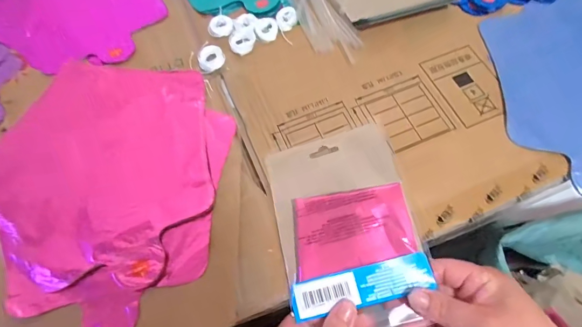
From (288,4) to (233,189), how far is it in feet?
0.80

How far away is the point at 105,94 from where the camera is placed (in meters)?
0.40

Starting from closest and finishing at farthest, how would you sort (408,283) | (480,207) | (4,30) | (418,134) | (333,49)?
(408,283)
(480,207)
(418,134)
(333,49)
(4,30)

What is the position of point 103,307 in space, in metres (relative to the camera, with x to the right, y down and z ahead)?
(-0.152, 0.117, 0.292)

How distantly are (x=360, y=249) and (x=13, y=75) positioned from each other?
1.419 ft

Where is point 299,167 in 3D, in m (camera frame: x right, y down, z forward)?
(0.008, 0.004, 0.337)

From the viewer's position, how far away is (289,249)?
12.29 inches

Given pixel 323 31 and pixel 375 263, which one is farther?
pixel 323 31

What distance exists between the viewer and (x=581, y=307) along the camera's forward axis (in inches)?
24.11

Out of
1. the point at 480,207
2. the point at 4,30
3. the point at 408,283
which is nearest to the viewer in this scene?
the point at 408,283

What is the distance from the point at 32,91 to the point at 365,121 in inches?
14.66

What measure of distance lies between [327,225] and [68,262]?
0.738 ft

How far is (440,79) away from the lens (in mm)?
385

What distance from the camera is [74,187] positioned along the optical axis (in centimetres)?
34.6

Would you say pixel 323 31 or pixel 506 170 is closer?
pixel 506 170

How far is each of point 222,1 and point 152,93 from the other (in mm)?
152

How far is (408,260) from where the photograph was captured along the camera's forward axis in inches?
11.25

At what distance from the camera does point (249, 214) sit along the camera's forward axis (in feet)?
1.08

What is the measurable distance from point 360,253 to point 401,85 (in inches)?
7.49

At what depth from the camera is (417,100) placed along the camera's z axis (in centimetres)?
37.5

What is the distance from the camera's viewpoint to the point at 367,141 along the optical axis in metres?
0.33

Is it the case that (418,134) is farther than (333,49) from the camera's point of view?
No

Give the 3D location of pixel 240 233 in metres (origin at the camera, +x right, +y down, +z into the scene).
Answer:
(-0.045, 0.062, 0.320)
